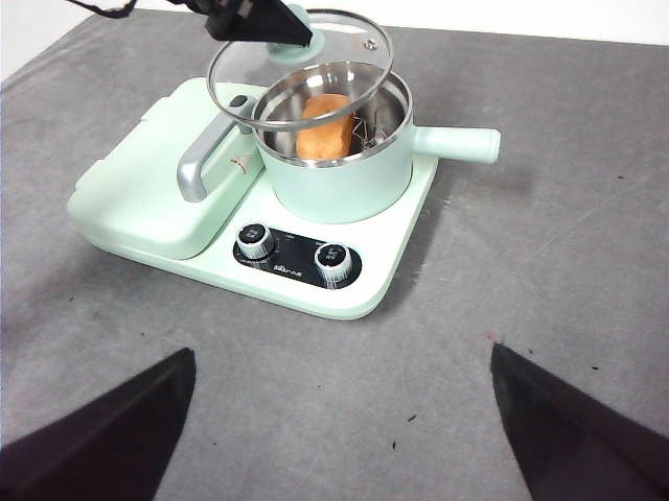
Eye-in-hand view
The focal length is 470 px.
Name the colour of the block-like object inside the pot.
The object inside the pot is orange.
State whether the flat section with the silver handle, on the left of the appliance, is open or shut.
The flat section with the silver handle is shut.
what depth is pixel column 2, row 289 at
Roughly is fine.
~56cm
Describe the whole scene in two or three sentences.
A pale mint-green cooking appliance with two knobs sits on a grey surface, with a pot on its right side and a flat, lidded section with a silver handle on its left. A black gripper at the top holds a clear lid over the pot, which has an orange, block-like object inside. Two dark, blurry gripper fingers show at the bottom corners of the photo.
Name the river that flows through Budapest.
The Danube
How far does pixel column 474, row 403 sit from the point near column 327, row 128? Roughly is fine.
~28cm
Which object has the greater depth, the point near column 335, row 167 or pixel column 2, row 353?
pixel column 2, row 353
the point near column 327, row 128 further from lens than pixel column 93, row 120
no
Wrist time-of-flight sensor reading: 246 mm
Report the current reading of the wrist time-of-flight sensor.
The wrist time-of-flight sensor reads 246 mm.
